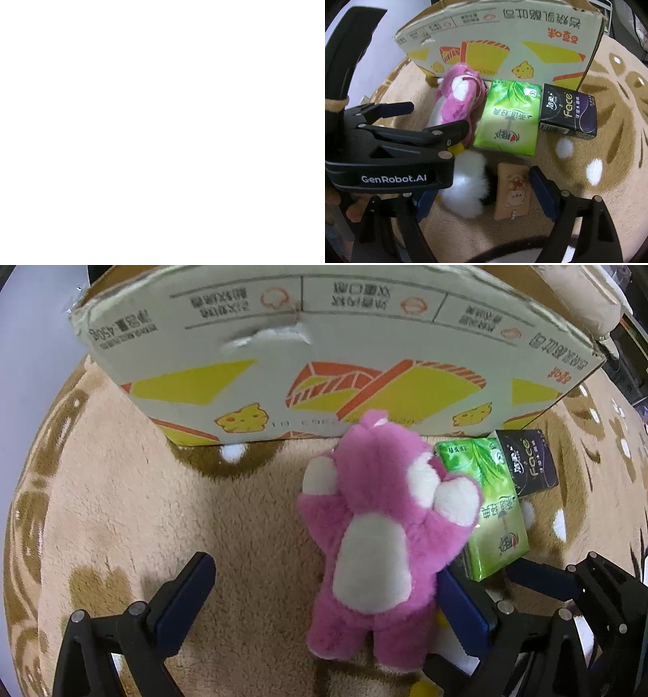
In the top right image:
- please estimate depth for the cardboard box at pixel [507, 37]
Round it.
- Approximately 9 centimetres.
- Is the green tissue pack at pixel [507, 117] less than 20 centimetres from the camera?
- Yep
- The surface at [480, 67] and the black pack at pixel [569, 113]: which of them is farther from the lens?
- The surface at [480, 67] lies farther out.
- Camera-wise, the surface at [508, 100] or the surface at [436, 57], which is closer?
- The surface at [508, 100] sits closer.
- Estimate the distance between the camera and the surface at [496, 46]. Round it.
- It's about 10 centimetres away.
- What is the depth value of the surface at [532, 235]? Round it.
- 9 centimetres, roughly.
